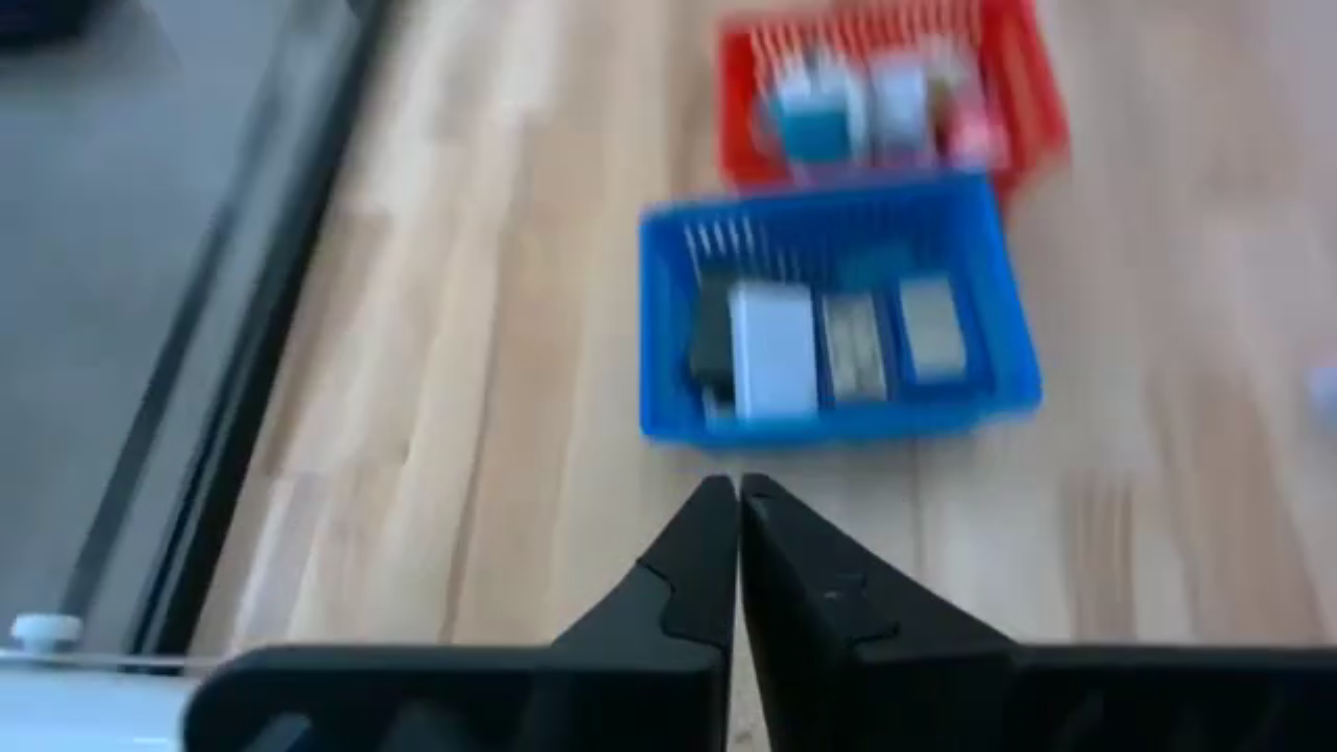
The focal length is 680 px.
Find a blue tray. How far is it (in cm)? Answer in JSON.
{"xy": [838, 239], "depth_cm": 31.1}
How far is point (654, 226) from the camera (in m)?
0.31
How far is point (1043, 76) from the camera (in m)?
0.32
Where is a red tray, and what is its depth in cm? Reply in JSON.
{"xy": [1033, 118], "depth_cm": 32.4}
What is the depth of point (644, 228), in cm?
30.5
